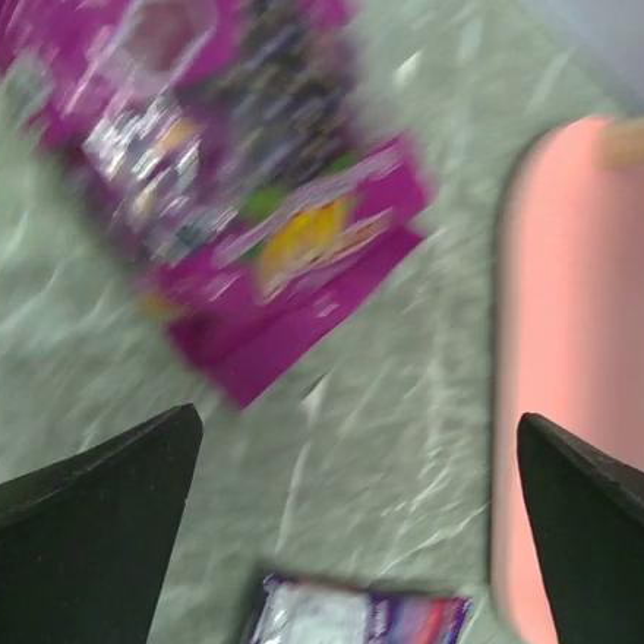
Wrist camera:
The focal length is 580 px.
How far should the hand move laterally to line up with the purple bag at (199,117) in cm?
left by 5.7 cm
Depth of the purple bag at (199,117) from the viewer in cm?
19.5 cm
